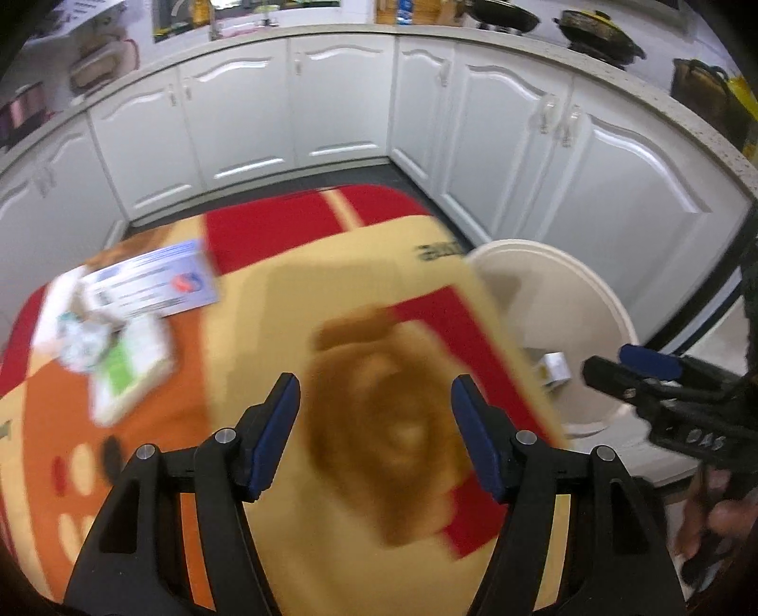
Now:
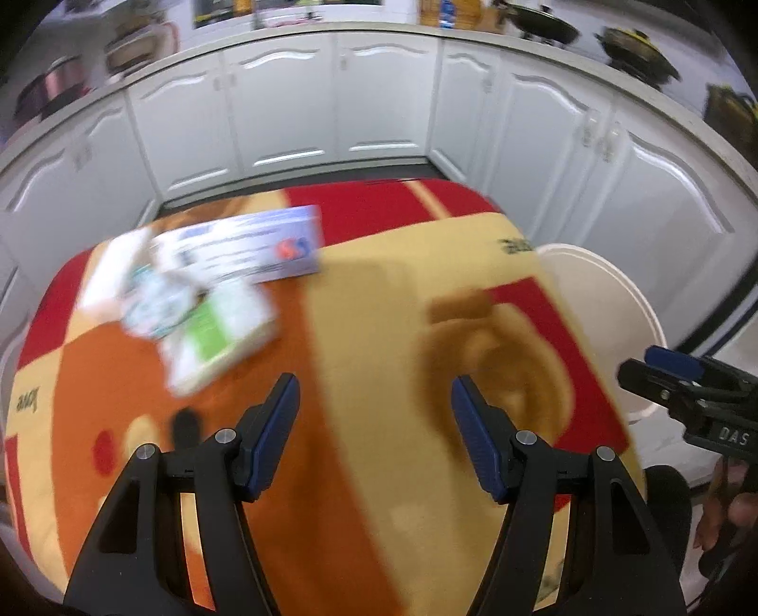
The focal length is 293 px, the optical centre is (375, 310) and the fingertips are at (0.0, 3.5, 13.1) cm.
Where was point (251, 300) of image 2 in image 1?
[154, 335]
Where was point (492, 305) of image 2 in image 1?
[393, 325]
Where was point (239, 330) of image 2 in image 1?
[143, 366]
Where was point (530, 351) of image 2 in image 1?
[433, 375]
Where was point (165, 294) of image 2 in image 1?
[81, 337]
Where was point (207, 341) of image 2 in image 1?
[117, 377]
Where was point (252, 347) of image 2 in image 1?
[155, 380]
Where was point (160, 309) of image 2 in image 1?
[80, 350]
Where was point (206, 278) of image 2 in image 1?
[123, 314]
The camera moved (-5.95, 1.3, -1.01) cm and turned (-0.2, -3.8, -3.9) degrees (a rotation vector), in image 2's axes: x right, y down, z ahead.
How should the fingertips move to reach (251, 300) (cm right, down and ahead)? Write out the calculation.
Match in image 1: (154, 335)
Lens distortion: too large to triangulate
Depth by eye ≈ 16.7 cm
Right of the camera ≈ -7.5 cm
Down from the camera ≈ -0.6 cm
Offset = (right, down, depth) − fingertips = (-7.5, -0.6, 16.7) − (0.0, 3.5, 13.1) = (-7.5, -4.1, 3.6) cm
Would closing now pinch that exact spot? no
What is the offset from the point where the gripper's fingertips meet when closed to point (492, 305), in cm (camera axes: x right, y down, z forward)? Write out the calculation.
Match in image 1: (393, 325)
Lens distortion: too large to triangulate
Depth by eye ≈ 19.6 cm
Right of the camera ≈ 8.3 cm
Down from the camera ≈ -0.3 cm
Offset = (right, down, depth) − fingertips = (8.3, -0.3, 19.6) − (0.0, 3.5, 13.1) = (8.3, -3.8, 6.5) cm
Would closing now pinch that exact spot? no
